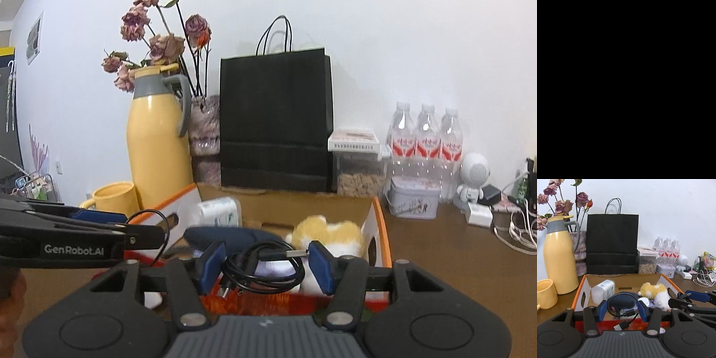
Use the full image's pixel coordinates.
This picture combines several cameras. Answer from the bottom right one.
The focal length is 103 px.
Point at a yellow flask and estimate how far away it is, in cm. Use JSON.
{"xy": [559, 261], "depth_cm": 32.4}
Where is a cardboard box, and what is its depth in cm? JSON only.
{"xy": [625, 277], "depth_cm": 41.6}
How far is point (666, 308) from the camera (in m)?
0.286
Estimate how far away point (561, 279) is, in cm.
34.8
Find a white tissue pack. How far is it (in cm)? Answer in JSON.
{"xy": [603, 290], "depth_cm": 31.4}
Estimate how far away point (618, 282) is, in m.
0.421
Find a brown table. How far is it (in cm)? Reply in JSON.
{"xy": [691, 286], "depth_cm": 48.0}
